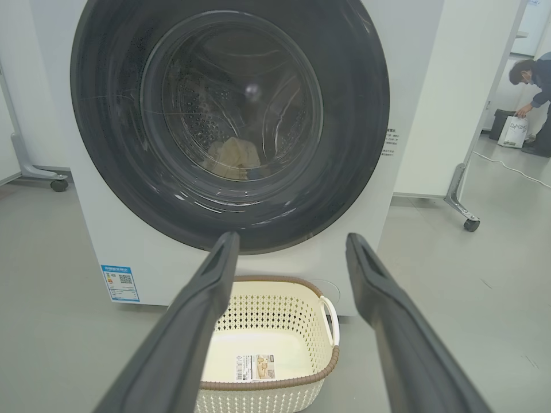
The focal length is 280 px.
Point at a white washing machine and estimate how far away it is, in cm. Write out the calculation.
Pixel: (294, 95)
Edge pixels: (69, 157), (400, 157)
Apparent size = 400 - 69 = 331 px
Real size: about 54.4 cm
Depth = focal length * real size / apparent size = 280 * 54.4 / 331 = 46.0 cm
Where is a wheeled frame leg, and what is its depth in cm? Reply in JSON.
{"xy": [453, 199], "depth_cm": 123.1}
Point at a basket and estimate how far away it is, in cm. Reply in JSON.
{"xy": [271, 327], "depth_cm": 60.6}
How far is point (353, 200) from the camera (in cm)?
46.2
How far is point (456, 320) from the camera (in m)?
0.69
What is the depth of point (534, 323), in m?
0.70
